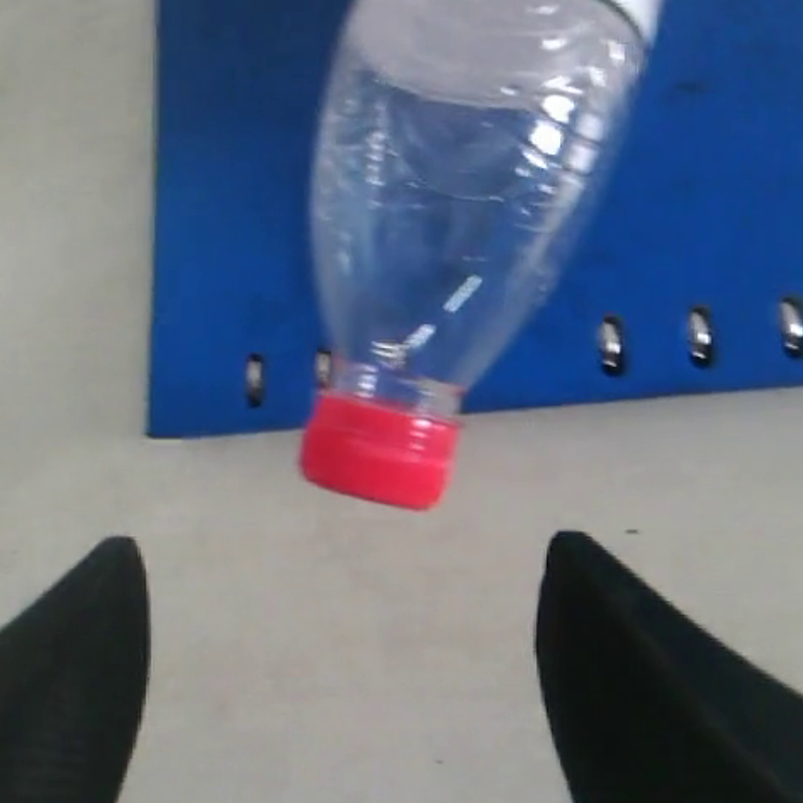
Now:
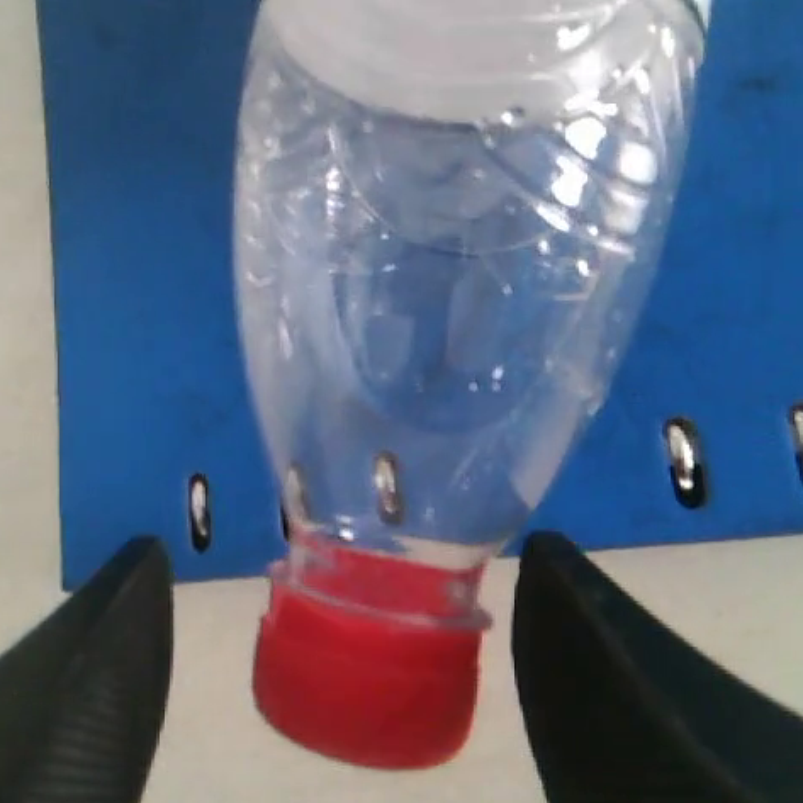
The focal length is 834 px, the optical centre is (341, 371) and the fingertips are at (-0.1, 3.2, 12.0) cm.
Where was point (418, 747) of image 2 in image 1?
[412, 495]
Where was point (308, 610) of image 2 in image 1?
[344, 407]
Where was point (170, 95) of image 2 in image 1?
[259, 74]
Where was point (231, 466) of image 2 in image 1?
[282, 347]
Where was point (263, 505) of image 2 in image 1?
[304, 377]
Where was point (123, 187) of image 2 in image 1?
[218, 142]
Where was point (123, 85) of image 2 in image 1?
[223, 66]
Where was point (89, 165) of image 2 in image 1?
[189, 130]
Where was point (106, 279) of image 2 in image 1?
[202, 210]
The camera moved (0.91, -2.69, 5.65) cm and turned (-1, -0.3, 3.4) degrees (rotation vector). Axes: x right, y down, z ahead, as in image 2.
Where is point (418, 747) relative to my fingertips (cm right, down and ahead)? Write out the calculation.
In image 1: (412, 495)
Lens distortion: small
Corrected for the turn = (412, 495) rotated by (1, 0.3, -3.4) degrees = (423, 476)
Disparity in y = 476 − 747 = -271 px
Pixels from centre = 476 − 371 = 105 px
Depth = (focal length × move down − pixels from centre × move ahead) / disparity = (834 × (-2.69) − 105 × 5.65) / (-271) = (-2243.46 − 593.25) / (-271) = -2836.71 / (-271) = 10.5 cm
Right of the camera = (x − centre x) × depth / focal length = (418 − 341) × 10.5 / 834 = 1.0 cm
Down from the camera = (y − centre y) × depth / focal length = (747 − 371) × 10.5 / 834 = 4.7 cm
Offset = (right, down, depth) − fingertips = (1.0, 4.7, 10.5) − (-0.1, 3.2, 12.0) = (1.1, 1.5, -1.5) cm
Would closing now pinch that exact spot? yes
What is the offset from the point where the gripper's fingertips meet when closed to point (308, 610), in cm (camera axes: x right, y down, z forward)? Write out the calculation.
In image 1: (344, 407)
Lens distortion: small
Corrected for the turn = (344, 407) rotated by (1, 0.3, -3.4) degrees = (350, 392)
Disparity in y = 392 − 610 = -218 px
Pixels from centre = 392 − 371 = 21 px
Depth = (focal length × move down − pixels from centre × move ahead) / disparity = (834 × (-2.69) − 21 × 5.65) / (-218) = (-2243.46 − 118.65) / (-218) = -2362.11 / (-218) = 10.8 cm
Right of the camera = (x − centre x) × depth / focal length = (308 − 341) × 10.8 / 834 = -0.4 cm
Down from the camera = (y − centre y) × depth / focal length = (610 − 371) × 10.8 / 834 = 3.1 cm
Offset = (right, down, depth) − fingertips = (-0.4, 3.1, 10.8) − (-0.1, 3.2, 12.0) = (-0.3, -0.1, -1.2) cm
Would closing now pinch that exact spot? yes
